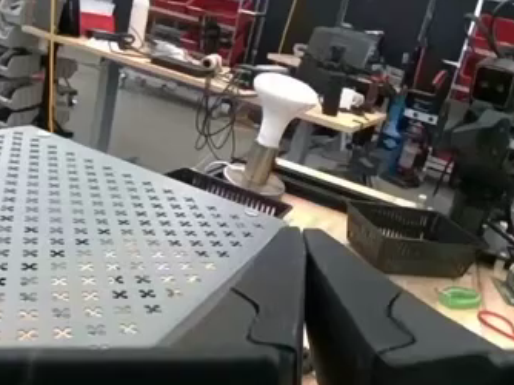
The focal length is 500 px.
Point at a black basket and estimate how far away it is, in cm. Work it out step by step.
Position in the image: (413, 242)
Endpoints: (348, 235), (480, 246)
Apparent size = √((480 − 348)² + (246 − 235)²) = 132 px
Physical size ≈ 16.8 cm
Depth = focal length × physical size / apparent size = 500 × 16.8 / 132 = 63.6 cm
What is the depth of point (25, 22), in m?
2.532
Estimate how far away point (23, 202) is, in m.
0.259
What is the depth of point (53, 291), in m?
0.193
